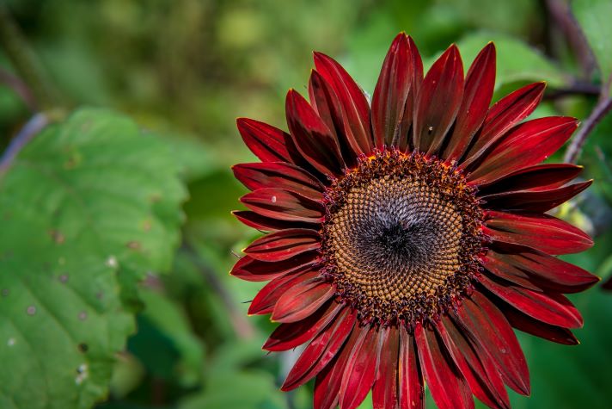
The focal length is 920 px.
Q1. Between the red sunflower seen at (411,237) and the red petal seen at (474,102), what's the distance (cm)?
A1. 4.9 cm

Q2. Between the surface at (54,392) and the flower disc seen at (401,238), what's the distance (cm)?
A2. 12.9 cm

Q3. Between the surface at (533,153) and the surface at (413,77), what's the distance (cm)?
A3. 4.2 cm

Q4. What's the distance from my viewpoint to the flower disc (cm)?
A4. 29.6 cm

